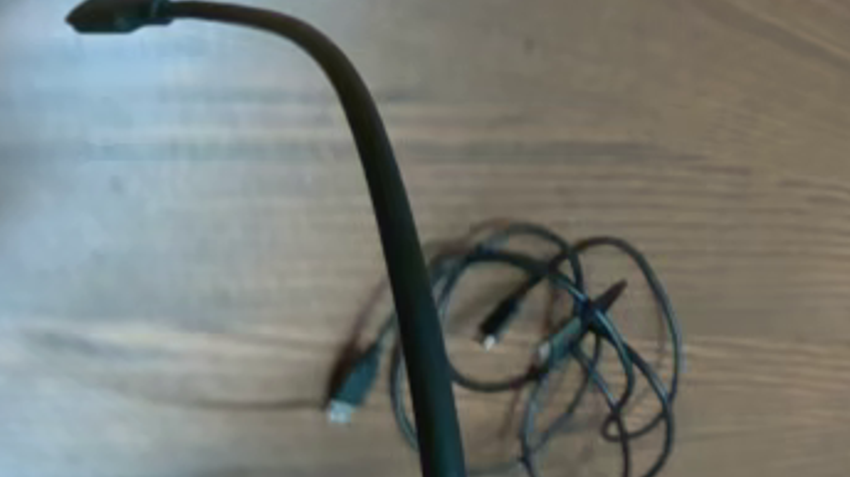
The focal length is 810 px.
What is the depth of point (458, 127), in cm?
40.8
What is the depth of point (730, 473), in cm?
61.7
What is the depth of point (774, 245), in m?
0.574
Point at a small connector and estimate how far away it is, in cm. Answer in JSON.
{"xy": [357, 369], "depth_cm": 40.5}
